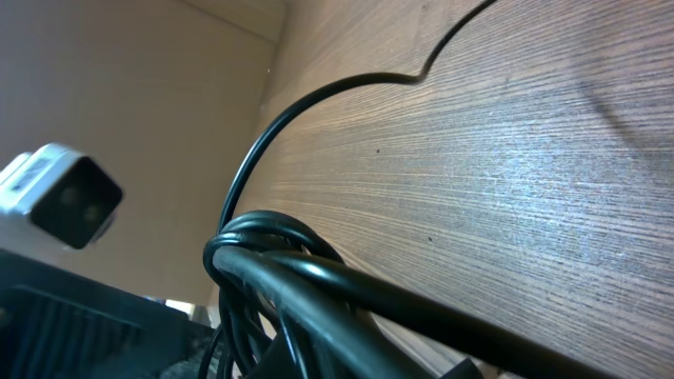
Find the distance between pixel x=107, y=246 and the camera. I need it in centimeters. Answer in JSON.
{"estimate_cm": 73.0}
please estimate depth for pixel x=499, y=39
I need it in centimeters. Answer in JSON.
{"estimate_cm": 20.4}
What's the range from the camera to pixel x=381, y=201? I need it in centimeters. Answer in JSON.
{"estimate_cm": 27.4}
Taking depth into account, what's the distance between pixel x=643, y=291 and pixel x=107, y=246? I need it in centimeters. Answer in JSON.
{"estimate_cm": 85.8}
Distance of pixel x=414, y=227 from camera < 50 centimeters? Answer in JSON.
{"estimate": true}
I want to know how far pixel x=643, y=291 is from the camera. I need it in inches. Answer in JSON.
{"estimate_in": 4.6}
